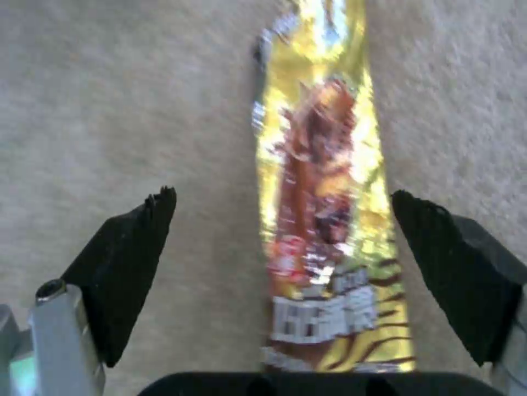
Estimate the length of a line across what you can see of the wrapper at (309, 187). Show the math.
Physical size ≈ 7.0 cm
Edge pixels: (259, 189), (385, 184)
Size in pixels = √((385 − 259)² + (189 − 184)²) = 126 px
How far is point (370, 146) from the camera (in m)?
0.151
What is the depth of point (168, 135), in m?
0.182
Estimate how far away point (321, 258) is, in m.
0.143
